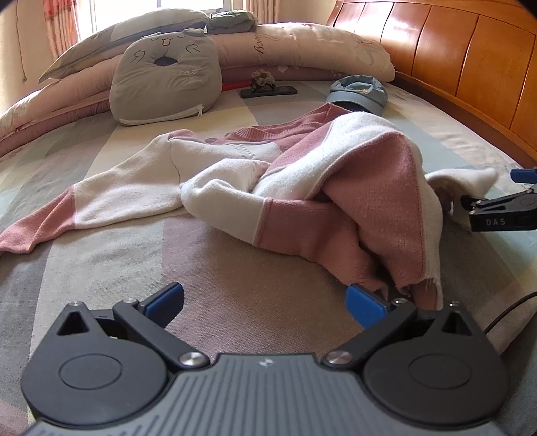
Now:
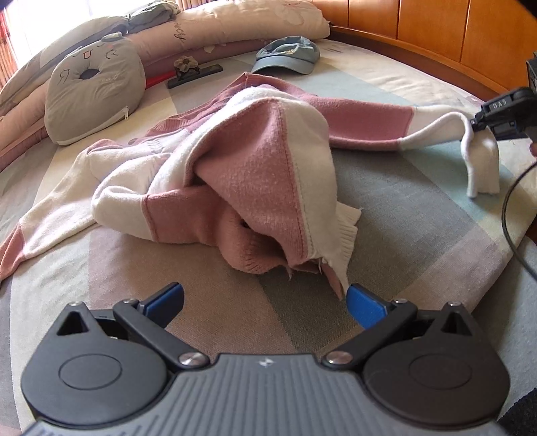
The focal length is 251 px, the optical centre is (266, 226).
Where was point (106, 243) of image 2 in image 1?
[187, 236]
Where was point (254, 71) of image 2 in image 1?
[332, 102]
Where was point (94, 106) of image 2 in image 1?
[168, 94]
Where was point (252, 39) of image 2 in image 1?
[324, 69]
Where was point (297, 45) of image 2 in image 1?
[371, 86]
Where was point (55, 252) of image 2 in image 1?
[116, 230]
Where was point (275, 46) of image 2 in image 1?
[349, 82]
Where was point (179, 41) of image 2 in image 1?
[257, 54]
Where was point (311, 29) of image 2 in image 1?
[378, 71]
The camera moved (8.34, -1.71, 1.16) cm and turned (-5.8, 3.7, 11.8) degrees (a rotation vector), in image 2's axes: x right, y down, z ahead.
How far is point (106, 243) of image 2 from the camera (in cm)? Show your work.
Match in image 1: (187, 236)
Lens distortion: too large to triangulate
Depth by eye ≈ 24.9 cm
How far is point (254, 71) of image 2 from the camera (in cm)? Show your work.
Match in image 1: (332, 102)
Lens distortion: too large to triangulate
Depth by eye ≈ 52.6 cm
